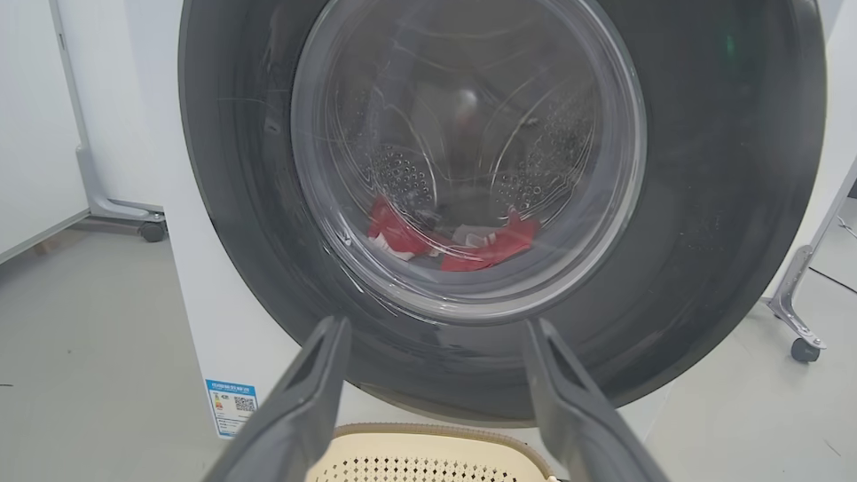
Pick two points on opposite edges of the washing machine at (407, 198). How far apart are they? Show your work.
Real size ≈ 51.5 cm
Endpoints: (167, 198), (808, 198)
Size in the image = 808 − 167 = 641 px
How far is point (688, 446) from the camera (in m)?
0.71
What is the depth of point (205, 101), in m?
0.34
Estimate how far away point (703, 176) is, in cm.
34.0
